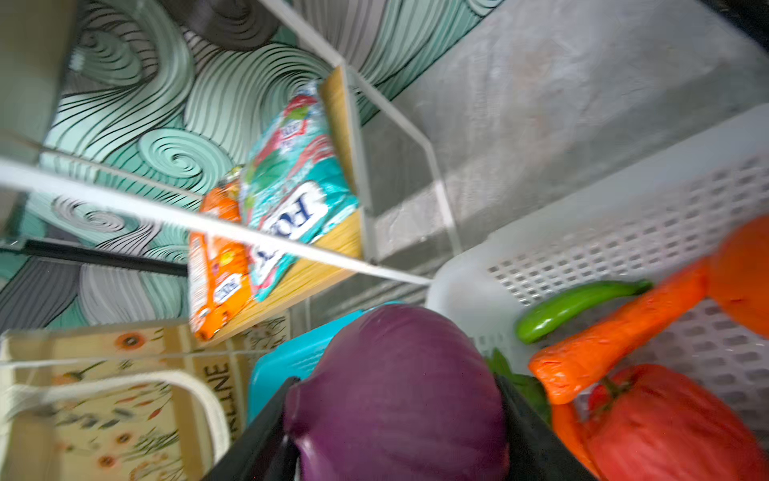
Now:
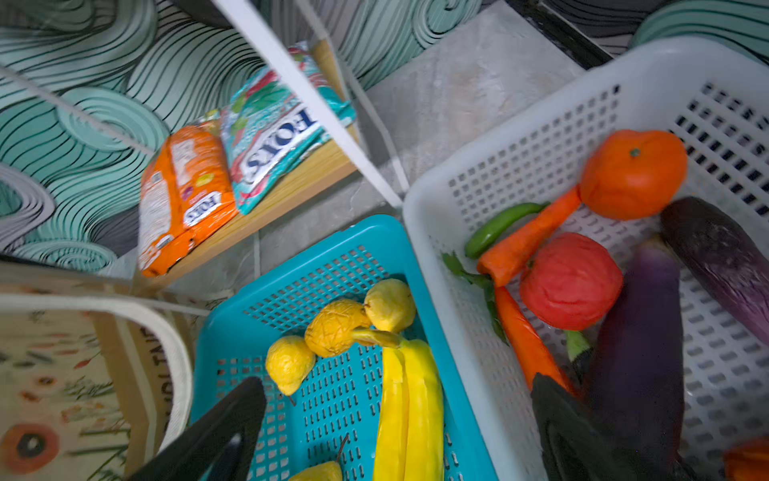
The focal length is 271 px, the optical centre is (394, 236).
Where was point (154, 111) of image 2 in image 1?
[210, 139]
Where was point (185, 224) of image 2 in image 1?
[216, 301]
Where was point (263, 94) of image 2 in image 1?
[268, 166]
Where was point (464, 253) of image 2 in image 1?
[514, 336]
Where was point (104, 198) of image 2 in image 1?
hidden
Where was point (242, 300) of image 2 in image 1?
[279, 358]
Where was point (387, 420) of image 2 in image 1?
out of view
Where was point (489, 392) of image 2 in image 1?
out of view
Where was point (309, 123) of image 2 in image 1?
[306, 216]
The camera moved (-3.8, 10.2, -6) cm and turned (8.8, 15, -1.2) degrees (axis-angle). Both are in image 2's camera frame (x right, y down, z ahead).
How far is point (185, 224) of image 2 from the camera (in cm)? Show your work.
Match in image 1: (216, 301)
Lens distortion: small
Without the rotation = (216, 301) rotated by (-8.8, -15, 1.2) degrees = (71, 366)
Parallax in y = 366 - 224 = 142 px
Pixels from centre = 366 - 236 = 130 px
Depth = (focal length * move down - pixels from centre * move ahead) / parallax = (271 * 10.2 - 130 * (-6)) / 142 = (2764.2 - (-780)) / 142 = 3544.2 / 142 = 25.0 cm
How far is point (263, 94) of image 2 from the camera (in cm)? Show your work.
Match in image 1: (268, 166)
Lens distortion: small, but non-square pixels can throw off triangulation
Depth by eye ≈ 25.9 cm
